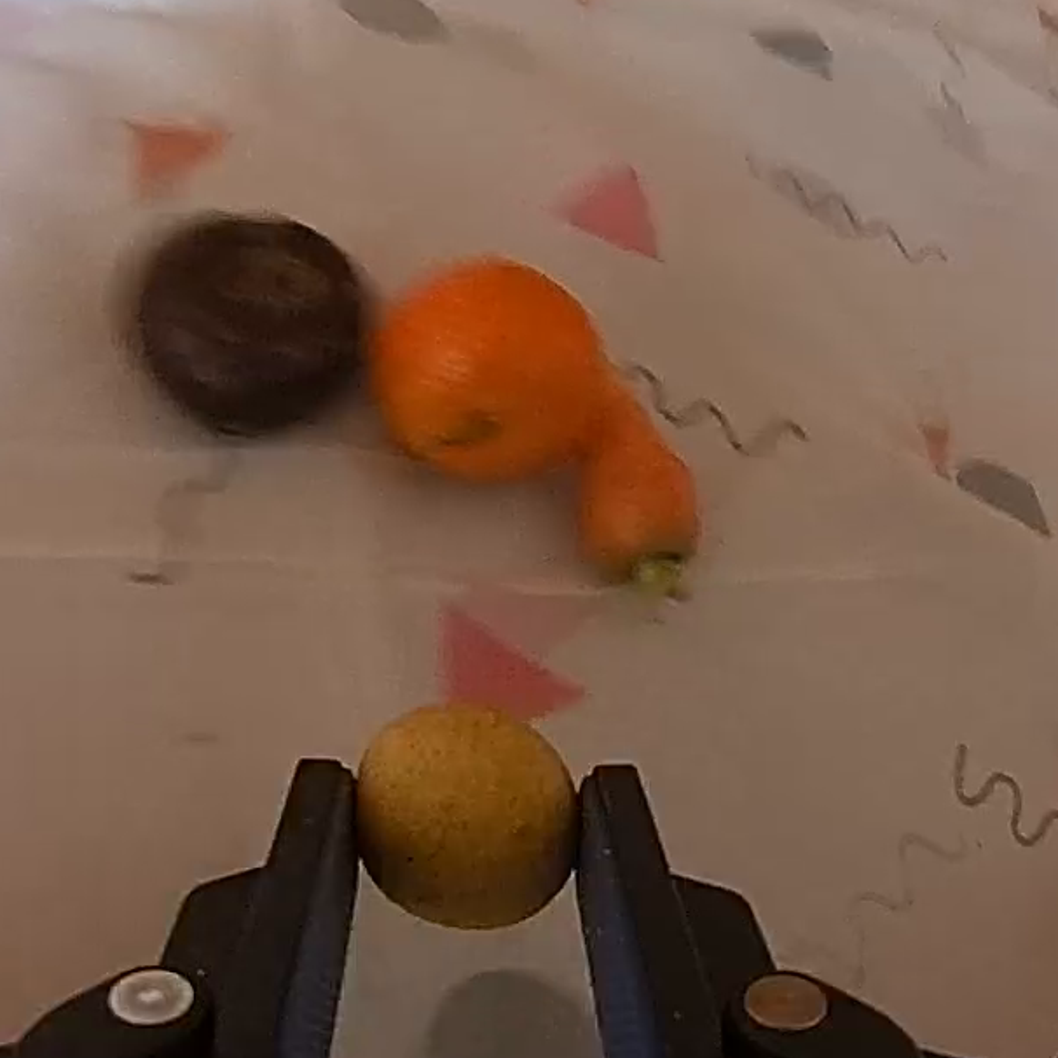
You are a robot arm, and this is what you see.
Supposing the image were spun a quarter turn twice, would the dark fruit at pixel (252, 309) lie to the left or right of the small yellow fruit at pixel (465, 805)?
right

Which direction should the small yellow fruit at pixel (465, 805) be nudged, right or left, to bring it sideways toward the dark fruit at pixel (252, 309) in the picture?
left

